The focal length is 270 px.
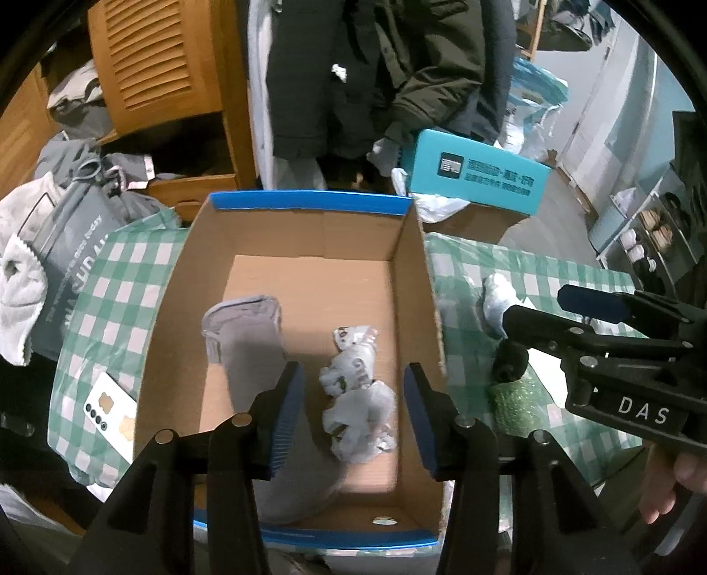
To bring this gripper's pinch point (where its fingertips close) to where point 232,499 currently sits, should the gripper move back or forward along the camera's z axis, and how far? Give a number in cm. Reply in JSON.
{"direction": "back", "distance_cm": 8.6}

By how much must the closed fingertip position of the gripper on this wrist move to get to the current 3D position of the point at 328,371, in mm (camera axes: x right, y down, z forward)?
(-21, 33, 114)

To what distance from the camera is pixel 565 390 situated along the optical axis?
0.288 metres

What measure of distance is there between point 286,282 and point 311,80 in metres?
0.388

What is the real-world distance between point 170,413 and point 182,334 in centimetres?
7.7

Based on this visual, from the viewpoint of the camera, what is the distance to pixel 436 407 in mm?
84

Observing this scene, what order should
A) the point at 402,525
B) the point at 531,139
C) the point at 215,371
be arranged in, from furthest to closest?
the point at 531,139, the point at 215,371, the point at 402,525

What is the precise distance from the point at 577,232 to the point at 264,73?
5.075 ft

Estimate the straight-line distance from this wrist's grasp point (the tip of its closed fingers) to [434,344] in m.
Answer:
0.089

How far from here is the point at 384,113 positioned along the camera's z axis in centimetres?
50.4

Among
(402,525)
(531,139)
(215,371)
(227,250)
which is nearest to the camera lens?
(402,525)

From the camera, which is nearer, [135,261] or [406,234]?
[406,234]

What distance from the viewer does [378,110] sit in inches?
19.96

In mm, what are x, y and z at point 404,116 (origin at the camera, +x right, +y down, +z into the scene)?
(100, -339, 420)

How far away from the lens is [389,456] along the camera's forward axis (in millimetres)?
240

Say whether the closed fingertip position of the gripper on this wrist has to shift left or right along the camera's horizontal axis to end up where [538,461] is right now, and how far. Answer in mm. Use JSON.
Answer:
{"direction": "right", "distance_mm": 53}

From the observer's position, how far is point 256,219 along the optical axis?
289 mm

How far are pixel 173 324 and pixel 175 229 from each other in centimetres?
24.0

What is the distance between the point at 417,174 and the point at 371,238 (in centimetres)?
26.5

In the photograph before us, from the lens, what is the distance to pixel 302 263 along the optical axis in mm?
347

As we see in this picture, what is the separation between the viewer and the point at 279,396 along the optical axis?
0.288ft

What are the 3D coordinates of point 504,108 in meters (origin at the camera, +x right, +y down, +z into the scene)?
(0.304, -0.378, 0.377)

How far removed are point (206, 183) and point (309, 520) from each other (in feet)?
2.735

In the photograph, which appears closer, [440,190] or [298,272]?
[298,272]

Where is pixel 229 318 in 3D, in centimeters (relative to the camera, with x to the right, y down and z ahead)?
(-10.7, 1.8, 22.2)

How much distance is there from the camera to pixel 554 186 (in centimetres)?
125.7
